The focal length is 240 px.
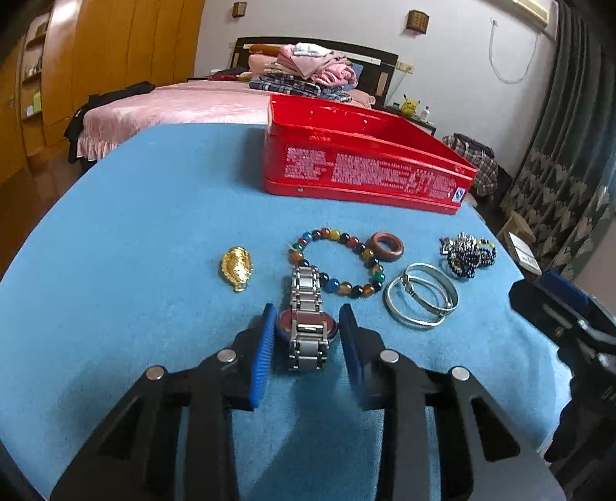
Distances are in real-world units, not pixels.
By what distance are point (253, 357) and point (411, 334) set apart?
9.9 cm

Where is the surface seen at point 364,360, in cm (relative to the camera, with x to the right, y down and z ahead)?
(1.9, 3.7, 7.3)

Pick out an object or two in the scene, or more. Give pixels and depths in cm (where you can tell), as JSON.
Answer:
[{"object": "pendant", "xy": [236, 267], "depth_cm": 13.9}, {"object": "bead bracelet", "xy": [341, 263]}]

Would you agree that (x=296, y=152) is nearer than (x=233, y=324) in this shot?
No

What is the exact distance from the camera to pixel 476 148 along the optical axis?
1.564 m

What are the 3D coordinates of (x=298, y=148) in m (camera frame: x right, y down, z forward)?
(-0.007, -0.084, 0.187)

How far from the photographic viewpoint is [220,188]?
8.26 inches

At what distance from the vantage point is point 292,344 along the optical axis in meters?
0.093

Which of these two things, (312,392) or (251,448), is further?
(312,392)

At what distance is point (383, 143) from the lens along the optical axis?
0.191 m

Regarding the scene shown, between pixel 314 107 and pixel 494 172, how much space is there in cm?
207.6

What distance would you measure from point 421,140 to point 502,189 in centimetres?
208.5

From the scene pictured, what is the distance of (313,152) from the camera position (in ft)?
0.627

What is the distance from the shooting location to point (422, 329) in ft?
0.438

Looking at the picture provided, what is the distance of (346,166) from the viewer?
203 millimetres

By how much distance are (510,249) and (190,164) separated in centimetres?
123.1

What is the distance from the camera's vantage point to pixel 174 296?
12.1 centimetres

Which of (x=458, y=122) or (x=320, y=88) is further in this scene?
(x=458, y=122)
